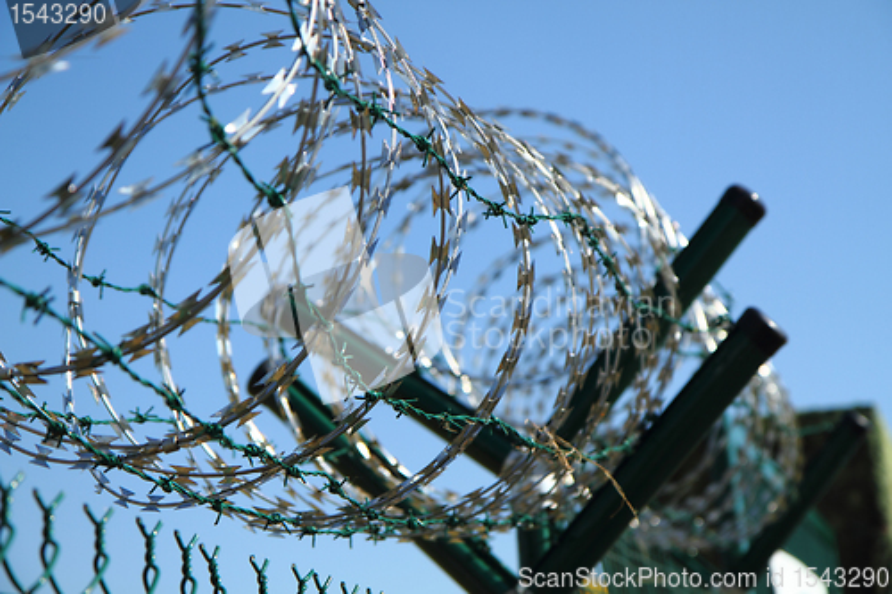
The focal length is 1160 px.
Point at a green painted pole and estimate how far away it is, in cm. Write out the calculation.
Position in the image: (666, 445)
Opposite edges: (541, 591), (769, 320)
Size in pixels = sqrt((769 - 541)^2 + (591 - 320)^2) = 354 px
Real size ≈ 45.0 cm
Distance = focal length * real size / size in pixels = 1160 * 45.0 / 354 = 147.5 cm
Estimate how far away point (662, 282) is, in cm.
154.7
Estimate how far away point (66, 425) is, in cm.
108.5
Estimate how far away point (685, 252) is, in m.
1.582
